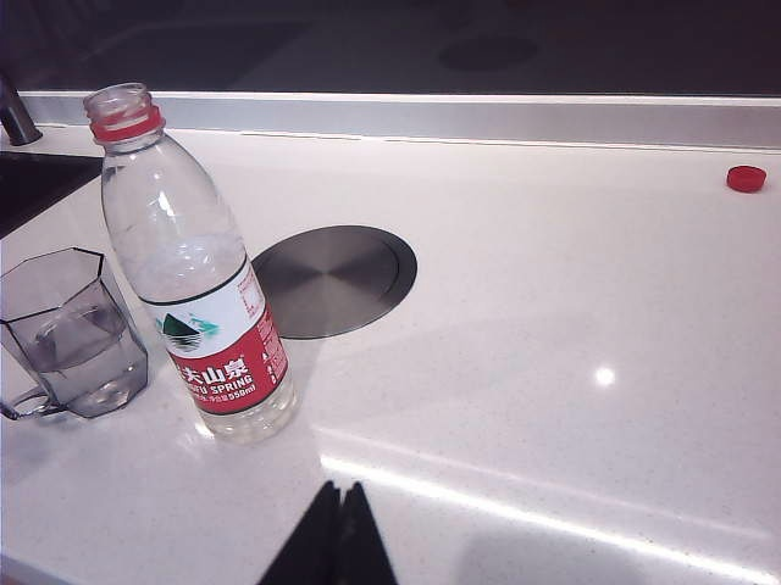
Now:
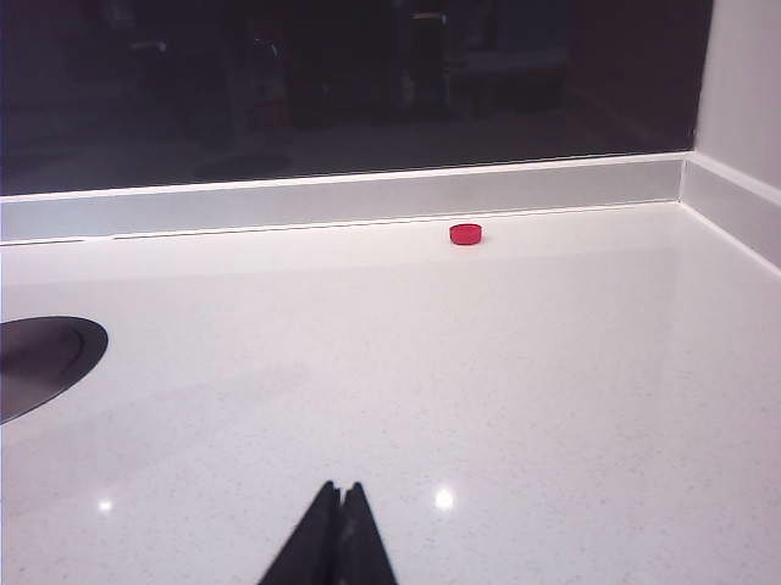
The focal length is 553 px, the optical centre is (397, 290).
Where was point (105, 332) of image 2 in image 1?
[413, 254]
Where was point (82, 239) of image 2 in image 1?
[359, 138]
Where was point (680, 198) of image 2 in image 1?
out of view
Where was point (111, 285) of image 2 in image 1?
[399, 197]
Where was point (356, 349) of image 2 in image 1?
[639, 307]
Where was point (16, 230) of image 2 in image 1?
[305, 124]
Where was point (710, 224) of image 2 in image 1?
out of view
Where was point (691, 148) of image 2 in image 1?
out of view
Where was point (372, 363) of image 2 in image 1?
[657, 327]
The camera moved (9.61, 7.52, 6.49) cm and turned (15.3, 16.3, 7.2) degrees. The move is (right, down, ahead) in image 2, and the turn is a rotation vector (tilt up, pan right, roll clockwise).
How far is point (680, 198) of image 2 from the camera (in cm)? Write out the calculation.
Match in image 1: out of view, so can't triangulate
Estimated depth ≈ 61.5 cm
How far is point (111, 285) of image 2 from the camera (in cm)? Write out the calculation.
Match in image 1: (399, 197)
Lens distortion: small
With the camera's turn undone = (399, 197) rotated by (-15.3, -16.3, -7.2) degrees = (235, 356)
Shift in x = 235 − 111 = 124 px
Pixels from centre = 235 − 397 = -162 px
Depth = (focal length × move right − pixels from centre × move ahead) / shift = (553 × 9.61 − (-162) × 6.49) / 124 = (5314.33 − (-1051.38)) / 124 = 6365.71 / 124 = 51.3 cm
